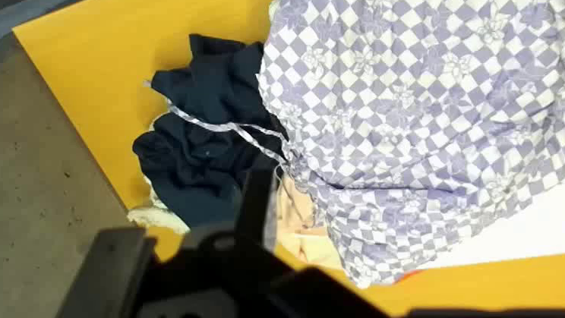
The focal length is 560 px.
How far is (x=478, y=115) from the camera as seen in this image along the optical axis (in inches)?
20.90

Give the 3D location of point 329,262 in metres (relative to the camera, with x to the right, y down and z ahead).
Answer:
(0.070, 0.152, 0.829)

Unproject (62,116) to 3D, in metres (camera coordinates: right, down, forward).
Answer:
(-0.322, -0.064, 0.851)

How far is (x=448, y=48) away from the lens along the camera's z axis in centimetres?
52.0

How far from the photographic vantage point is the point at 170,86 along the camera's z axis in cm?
72.3

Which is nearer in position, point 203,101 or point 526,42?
point 526,42

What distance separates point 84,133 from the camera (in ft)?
2.838

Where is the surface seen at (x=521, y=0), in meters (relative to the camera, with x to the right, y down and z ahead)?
(0.210, -0.140, 0.468)

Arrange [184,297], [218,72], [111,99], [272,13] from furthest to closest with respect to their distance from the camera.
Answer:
[111,99] → [218,72] → [272,13] → [184,297]

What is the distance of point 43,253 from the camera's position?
0.773 m

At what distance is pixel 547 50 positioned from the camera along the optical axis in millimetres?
472

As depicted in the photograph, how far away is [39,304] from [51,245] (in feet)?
0.258

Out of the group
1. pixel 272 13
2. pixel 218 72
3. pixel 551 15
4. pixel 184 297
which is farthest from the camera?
pixel 218 72

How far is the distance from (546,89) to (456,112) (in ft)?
0.289

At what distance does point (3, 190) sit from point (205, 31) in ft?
1.061

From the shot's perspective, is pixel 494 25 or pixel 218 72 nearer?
pixel 494 25

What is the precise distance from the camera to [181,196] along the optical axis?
28.53 inches

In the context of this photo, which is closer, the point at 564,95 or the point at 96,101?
the point at 564,95

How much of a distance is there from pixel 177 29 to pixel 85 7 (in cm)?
12.6

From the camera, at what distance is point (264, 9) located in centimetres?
69.8

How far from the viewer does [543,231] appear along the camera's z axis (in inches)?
23.58

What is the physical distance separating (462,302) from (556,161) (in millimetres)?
434

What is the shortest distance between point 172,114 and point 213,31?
0.122 meters
